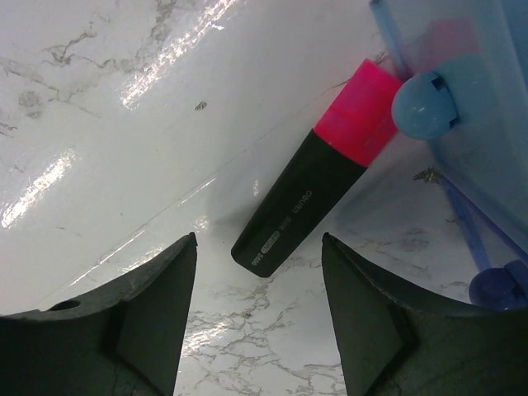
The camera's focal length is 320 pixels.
### What direction, left or right, puts the gripper in line with the blue bin located at [470, 91]?
right

### If I wanted my jaws lined up with the pink cap located at [358, 113], how far would I slide sideways?
3.8 centimetres to the right

### How much farther forward along the gripper's axis is the pink cap located at [358, 113] than the fingertips?
about 2.1 centimetres

